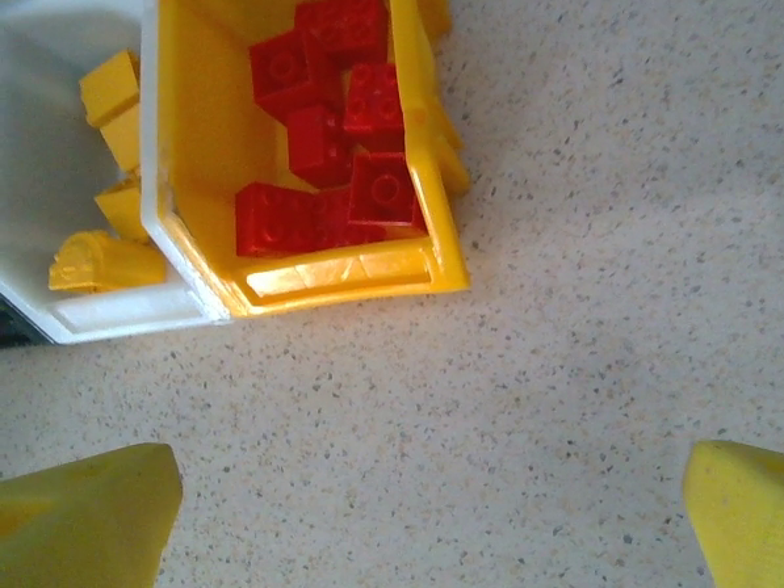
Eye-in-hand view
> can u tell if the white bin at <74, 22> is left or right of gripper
left
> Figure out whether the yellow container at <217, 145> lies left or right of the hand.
left
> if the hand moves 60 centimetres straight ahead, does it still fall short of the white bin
no
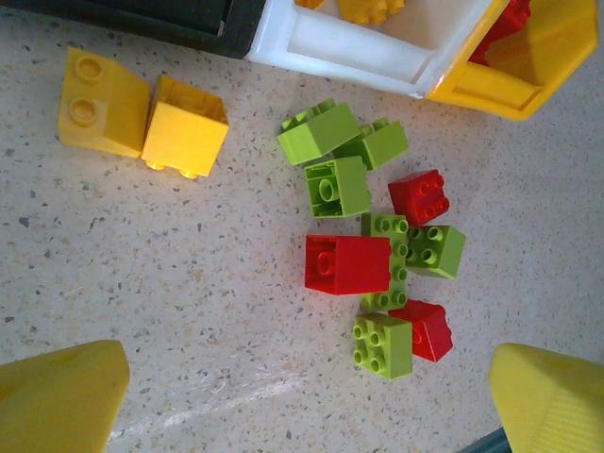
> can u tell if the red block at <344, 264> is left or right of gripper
right
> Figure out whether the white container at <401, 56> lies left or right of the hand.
right
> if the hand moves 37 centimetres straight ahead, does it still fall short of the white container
no
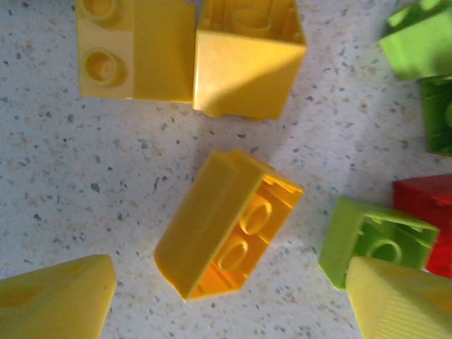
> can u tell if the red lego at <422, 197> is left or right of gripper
right
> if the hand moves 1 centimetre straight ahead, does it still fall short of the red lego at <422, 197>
yes
